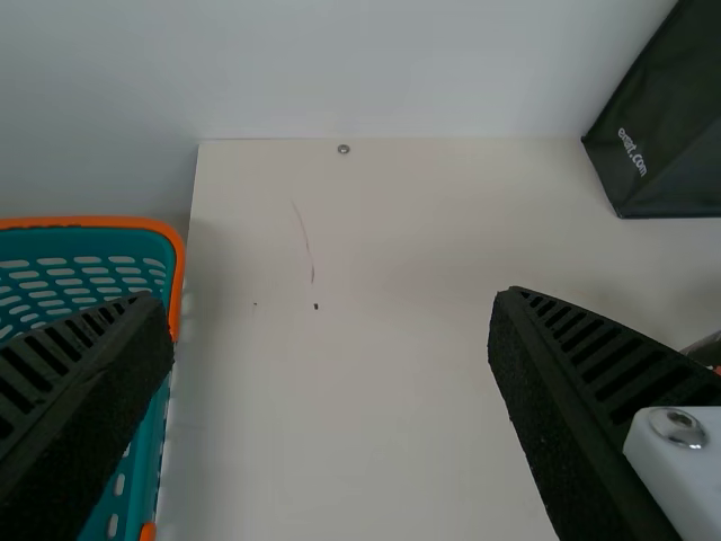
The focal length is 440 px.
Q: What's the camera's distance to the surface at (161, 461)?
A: Estimated at 34.6 centimetres.
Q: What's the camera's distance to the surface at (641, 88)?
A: Estimated at 46.6 centimetres.
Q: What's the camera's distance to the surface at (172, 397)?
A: Estimated at 37.1 centimetres.
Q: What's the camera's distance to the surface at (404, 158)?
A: Estimated at 52.7 centimetres.
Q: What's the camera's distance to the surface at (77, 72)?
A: Estimated at 42.7 centimetres.
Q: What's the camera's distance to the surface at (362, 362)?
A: Estimated at 40.0 centimetres.
